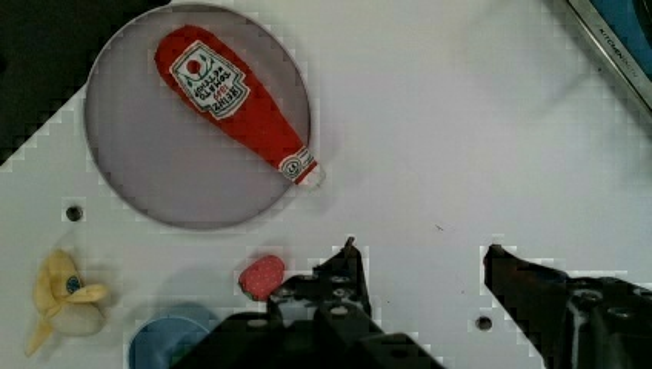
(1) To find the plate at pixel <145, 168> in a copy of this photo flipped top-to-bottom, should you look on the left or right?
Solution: left
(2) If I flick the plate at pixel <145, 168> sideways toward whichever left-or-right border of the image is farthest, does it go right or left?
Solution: right
